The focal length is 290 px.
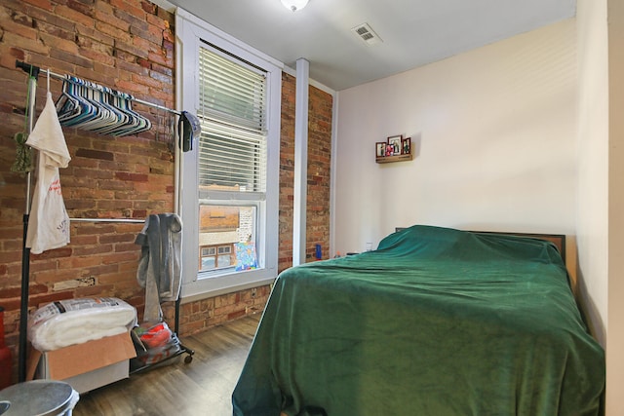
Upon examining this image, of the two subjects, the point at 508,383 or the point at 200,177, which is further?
the point at 200,177

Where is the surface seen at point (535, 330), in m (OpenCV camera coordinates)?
(0.77, 0.42, 1.00)

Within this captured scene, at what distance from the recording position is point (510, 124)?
2836mm

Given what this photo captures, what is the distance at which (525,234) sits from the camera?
2703 mm

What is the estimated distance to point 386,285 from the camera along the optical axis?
1467mm

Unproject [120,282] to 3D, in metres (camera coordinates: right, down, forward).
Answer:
(-1.45, 0.56, 2.21)

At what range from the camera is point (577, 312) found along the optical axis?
122cm

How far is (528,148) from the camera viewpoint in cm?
273

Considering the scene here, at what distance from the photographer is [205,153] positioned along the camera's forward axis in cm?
280

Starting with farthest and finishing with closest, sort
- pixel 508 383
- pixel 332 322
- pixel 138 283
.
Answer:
1. pixel 138 283
2. pixel 332 322
3. pixel 508 383

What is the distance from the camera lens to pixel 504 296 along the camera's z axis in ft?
4.26

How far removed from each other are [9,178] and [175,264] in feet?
3.57

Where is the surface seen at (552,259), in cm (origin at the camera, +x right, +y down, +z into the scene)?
(182, 39, 220)

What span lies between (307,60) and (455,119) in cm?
178

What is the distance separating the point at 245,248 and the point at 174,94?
1.66 meters

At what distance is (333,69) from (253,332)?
308 centimetres

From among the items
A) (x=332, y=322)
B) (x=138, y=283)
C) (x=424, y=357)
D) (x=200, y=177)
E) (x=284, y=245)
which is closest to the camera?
(x=424, y=357)

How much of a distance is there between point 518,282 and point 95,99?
279 cm

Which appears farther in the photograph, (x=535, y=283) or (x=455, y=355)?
(x=535, y=283)

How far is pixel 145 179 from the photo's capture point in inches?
92.4

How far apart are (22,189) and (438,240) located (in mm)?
3128

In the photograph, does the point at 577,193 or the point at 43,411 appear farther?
the point at 577,193

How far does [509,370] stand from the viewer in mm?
1021
